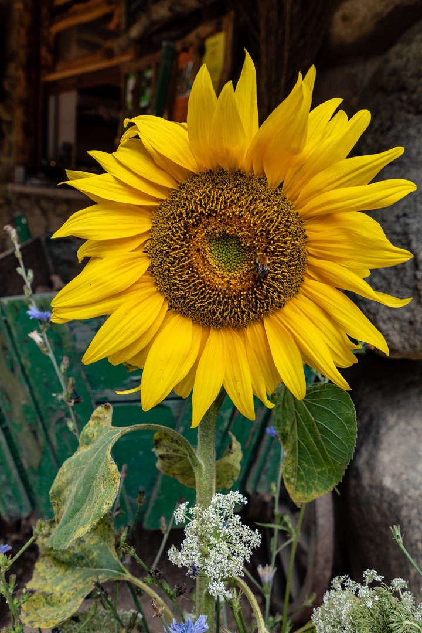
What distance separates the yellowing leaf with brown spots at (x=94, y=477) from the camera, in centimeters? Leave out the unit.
33.6
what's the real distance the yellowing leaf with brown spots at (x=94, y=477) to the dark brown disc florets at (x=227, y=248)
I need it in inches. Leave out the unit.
6.0
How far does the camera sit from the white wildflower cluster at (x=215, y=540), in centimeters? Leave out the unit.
31.0
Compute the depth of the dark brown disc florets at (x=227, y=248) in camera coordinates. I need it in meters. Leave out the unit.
0.340
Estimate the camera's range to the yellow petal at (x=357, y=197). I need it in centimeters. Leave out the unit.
30.8
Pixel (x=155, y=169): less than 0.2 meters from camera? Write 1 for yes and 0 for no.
0
